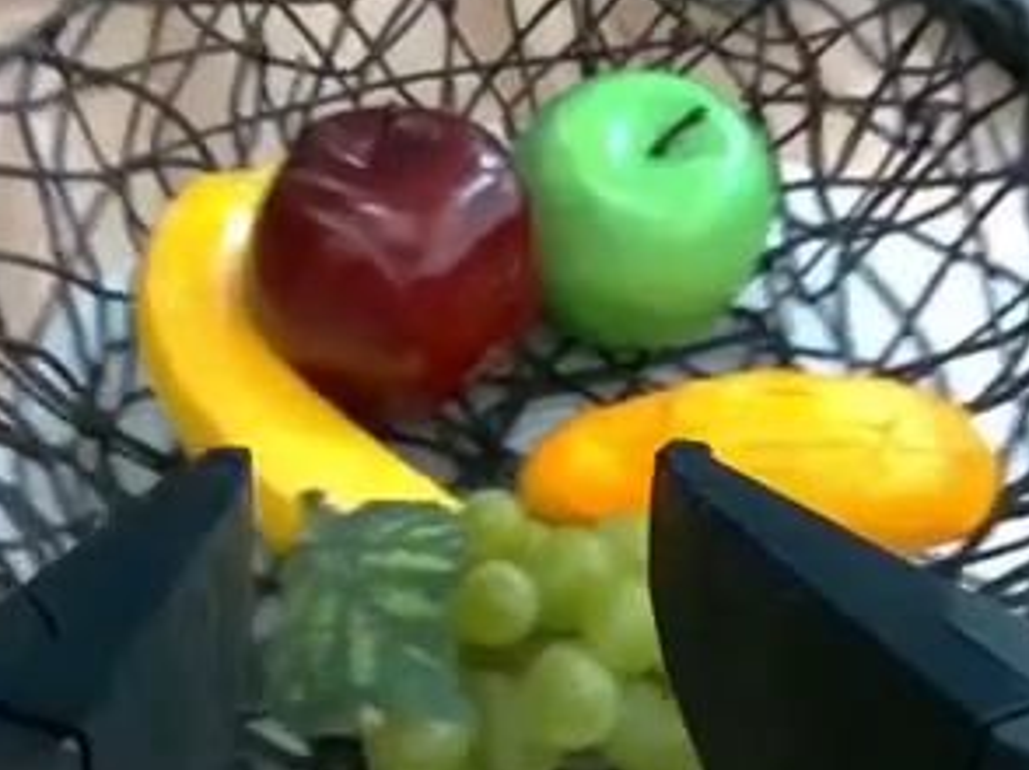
Query: How wide does the red apple at pixel column 390, row 246 measure? [centimeters] No need to be exact. Reply in plain English.
Result: Close to 7 centimetres.
Query: Please tell me the depth of the red apple at pixel column 390, row 246 as seen from the camera. [centimeters] No need to be exact. Reply in plain English.
Result: I'd say 28 centimetres.
